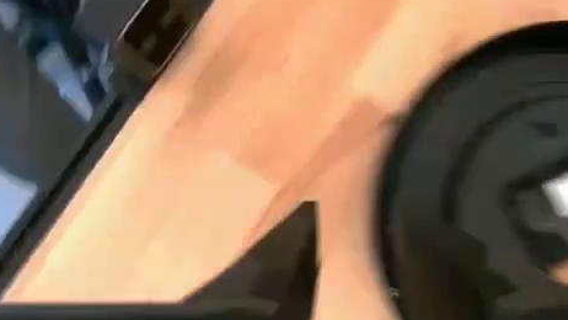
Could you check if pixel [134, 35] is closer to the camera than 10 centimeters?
no

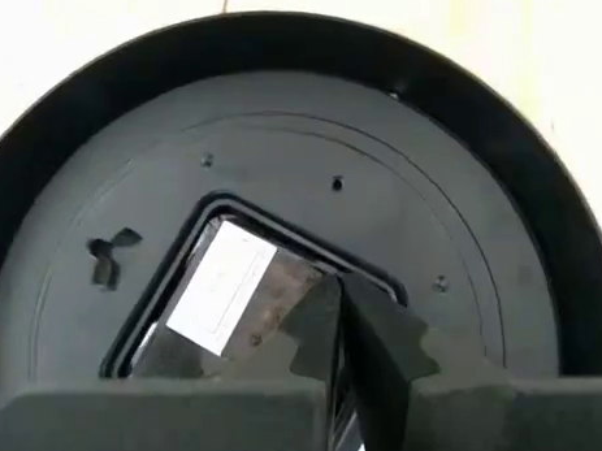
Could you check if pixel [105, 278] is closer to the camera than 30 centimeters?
yes

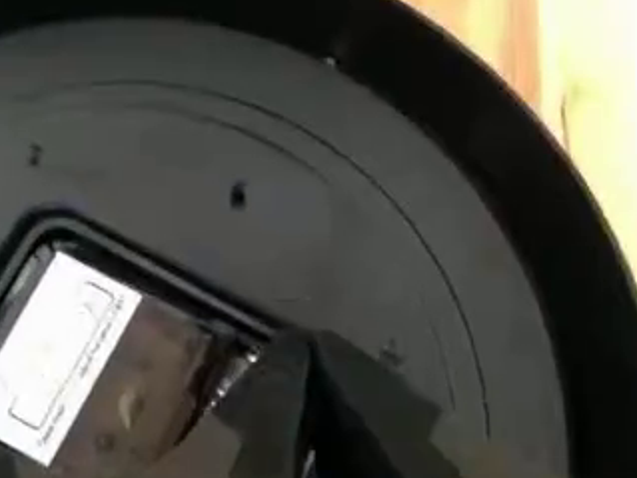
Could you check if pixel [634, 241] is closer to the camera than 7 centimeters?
no

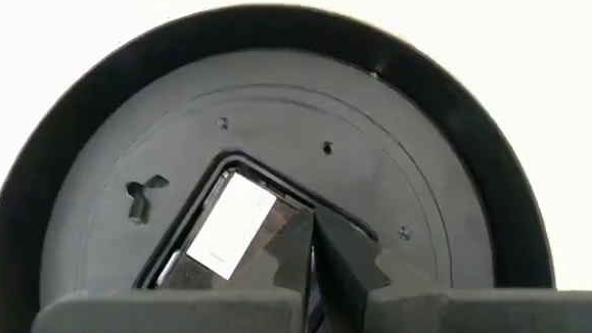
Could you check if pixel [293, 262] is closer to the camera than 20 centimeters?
yes

